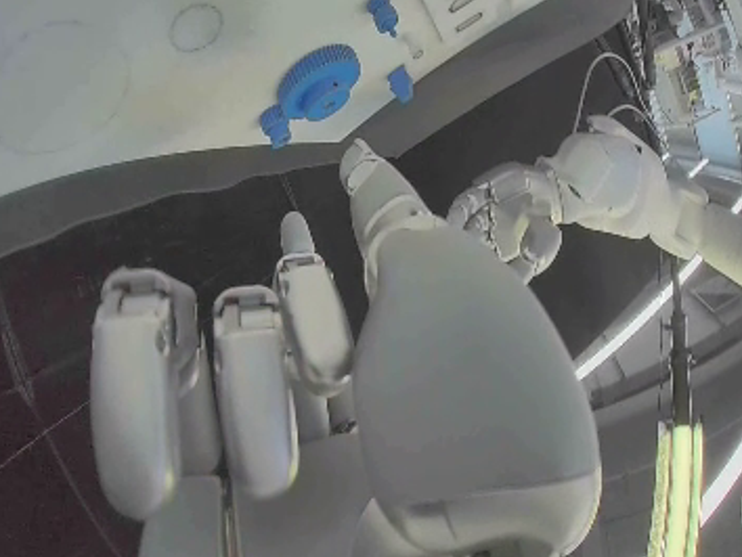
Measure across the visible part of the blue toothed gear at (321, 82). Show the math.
Real size ≈ 5.8 cm
Edges: (288, 116), (353, 51)
Size in pixels = sqrt((353 - 288)^2 + (116 - 51)^2) = 92 px
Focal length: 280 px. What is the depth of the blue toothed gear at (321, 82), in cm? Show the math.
Depth = focal length * real size / size in pixels = 280 * 5.8 / 92 = 17.7 cm
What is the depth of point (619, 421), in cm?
206.1
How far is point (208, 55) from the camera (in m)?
0.11
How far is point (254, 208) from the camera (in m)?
0.81
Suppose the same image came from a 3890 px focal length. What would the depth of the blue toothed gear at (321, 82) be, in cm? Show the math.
Depth = focal length * real size / size in pixels = 3890 * 5.8 / 92 = 245.2 cm
